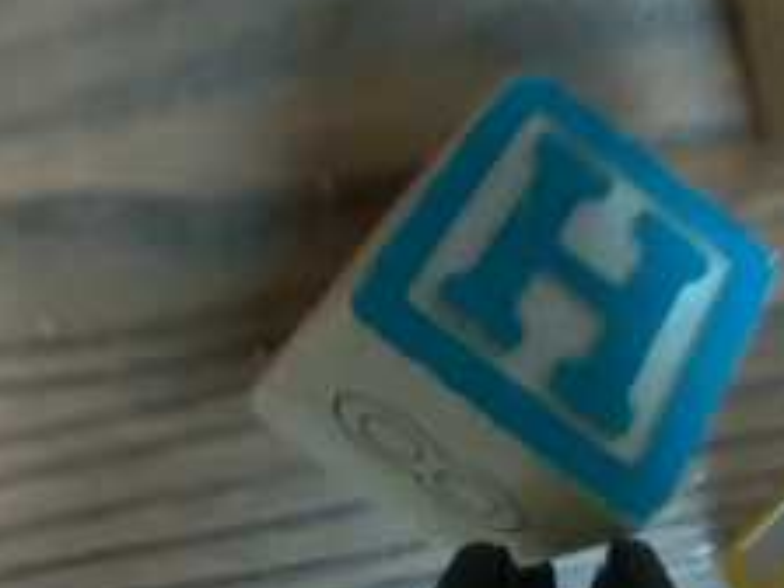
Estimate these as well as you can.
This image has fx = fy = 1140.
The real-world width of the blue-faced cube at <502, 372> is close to 0.030 meters.
